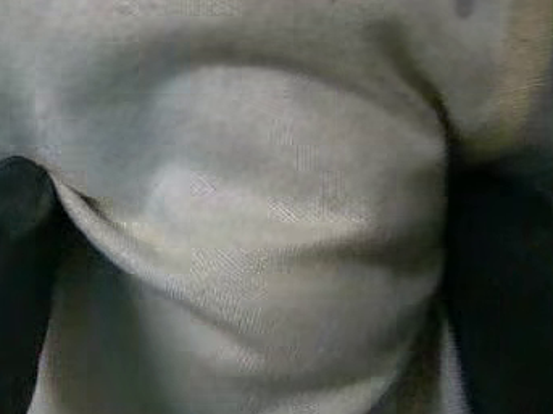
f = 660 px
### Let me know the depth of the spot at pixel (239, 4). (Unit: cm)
6 cm.

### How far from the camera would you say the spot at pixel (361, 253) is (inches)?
3 in.

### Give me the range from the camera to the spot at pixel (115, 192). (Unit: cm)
8 cm.

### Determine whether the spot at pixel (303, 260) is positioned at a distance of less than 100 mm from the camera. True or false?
True.

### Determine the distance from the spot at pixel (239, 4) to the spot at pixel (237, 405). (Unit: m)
0.05 m.

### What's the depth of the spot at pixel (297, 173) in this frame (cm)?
7 cm.

